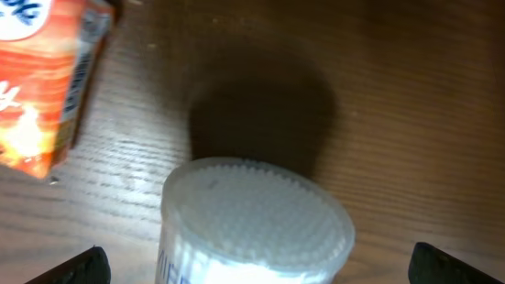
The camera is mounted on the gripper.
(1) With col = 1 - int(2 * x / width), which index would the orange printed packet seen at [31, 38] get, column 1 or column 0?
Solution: Column 1.
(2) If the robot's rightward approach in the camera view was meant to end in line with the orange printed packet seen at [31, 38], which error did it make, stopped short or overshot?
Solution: Overshot.
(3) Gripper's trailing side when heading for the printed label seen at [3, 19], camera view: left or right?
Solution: Right.
